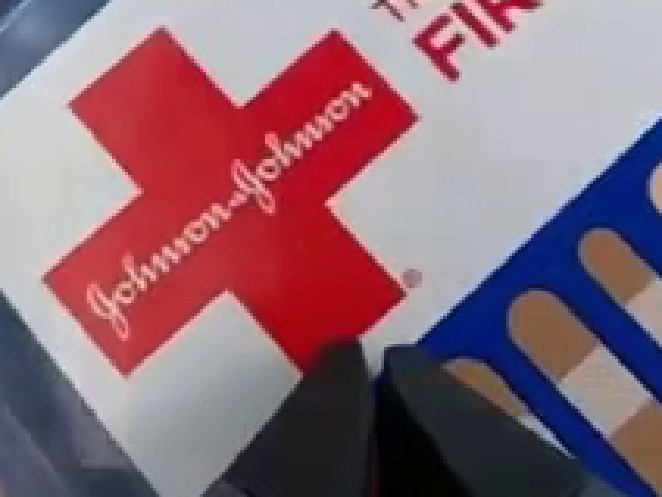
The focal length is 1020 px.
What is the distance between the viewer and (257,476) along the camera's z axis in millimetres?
74

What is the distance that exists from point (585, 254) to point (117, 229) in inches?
2.03

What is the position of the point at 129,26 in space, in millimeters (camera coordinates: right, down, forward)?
(-23, -26, 114)

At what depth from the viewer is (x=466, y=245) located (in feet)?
0.36

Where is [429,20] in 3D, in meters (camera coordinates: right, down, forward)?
(0.011, -0.026, 0.114)

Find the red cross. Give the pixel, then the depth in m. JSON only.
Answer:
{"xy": [232, 198], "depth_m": 0.112}

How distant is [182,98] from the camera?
0.372 feet

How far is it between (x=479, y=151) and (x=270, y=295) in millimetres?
28

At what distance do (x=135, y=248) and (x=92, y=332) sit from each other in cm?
1.0

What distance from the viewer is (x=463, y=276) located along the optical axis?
0.11 m

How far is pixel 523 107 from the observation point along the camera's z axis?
0.369 ft

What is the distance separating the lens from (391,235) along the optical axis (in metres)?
0.11

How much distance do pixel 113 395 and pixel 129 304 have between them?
0.01 m

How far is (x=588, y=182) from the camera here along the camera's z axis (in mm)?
111

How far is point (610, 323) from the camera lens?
109mm
